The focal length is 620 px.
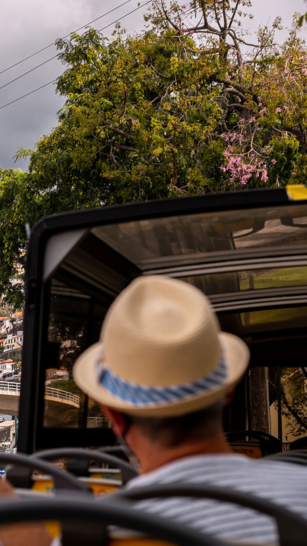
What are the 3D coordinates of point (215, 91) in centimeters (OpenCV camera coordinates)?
(141, -409, 1401)

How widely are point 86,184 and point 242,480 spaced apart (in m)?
14.9

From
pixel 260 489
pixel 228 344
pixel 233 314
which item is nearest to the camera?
pixel 260 489

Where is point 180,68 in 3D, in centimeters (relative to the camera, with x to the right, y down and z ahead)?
(59, -450, 1368)

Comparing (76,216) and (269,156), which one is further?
(269,156)

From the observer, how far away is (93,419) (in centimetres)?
408

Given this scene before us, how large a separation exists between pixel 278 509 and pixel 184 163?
13.3 metres

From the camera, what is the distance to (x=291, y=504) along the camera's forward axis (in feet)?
4.18

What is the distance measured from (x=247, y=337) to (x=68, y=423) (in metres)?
4.32

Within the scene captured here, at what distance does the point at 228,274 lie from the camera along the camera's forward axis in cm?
506

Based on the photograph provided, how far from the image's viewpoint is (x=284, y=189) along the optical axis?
269 centimetres

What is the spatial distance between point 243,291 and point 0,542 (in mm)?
4691

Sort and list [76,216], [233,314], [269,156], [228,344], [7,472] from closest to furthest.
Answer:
[228,344] → [7,472] → [76,216] → [233,314] → [269,156]

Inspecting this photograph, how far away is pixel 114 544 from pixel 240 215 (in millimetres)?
2298

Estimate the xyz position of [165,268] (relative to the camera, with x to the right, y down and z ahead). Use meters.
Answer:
(0.09, -0.04, 4.54)

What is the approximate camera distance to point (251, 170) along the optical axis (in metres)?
13.3

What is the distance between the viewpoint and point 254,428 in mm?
12750

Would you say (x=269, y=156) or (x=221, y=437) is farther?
(x=269, y=156)

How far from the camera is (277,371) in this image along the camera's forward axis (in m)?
11.9

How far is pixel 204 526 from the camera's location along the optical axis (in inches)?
46.1

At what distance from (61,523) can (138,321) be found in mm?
474

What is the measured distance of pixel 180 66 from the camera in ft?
44.8

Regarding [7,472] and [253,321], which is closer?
[7,472]
